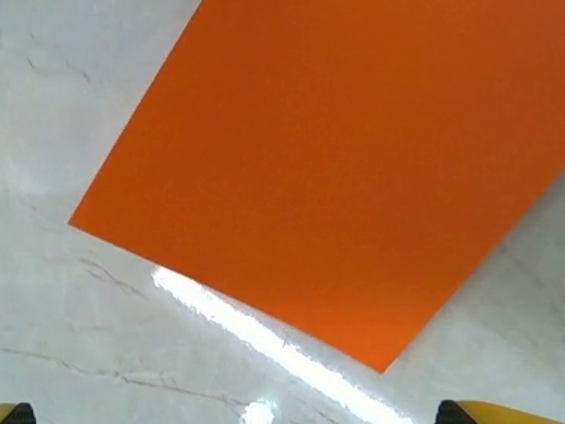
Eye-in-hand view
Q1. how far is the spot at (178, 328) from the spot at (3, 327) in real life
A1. 8.3 centimeters

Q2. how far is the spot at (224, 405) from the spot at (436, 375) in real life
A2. 6.8 centimeters

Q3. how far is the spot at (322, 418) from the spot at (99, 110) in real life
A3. 12.8 centimeters

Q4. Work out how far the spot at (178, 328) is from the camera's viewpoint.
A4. 19.7 centimeters

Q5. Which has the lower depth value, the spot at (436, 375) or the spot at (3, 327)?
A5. The spot at (436, 375)

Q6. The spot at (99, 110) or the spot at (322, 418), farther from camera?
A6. The spot at (99, 110)

